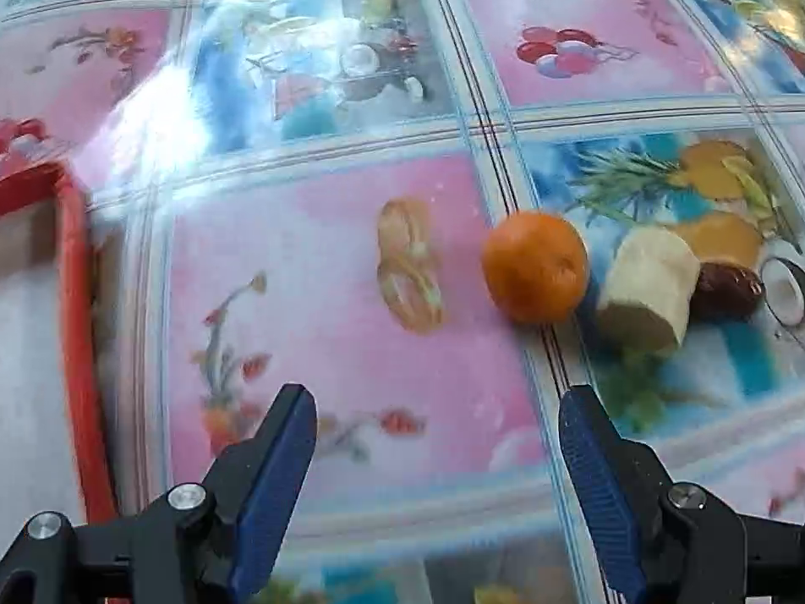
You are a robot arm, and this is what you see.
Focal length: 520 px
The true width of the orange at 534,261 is 34 mm.
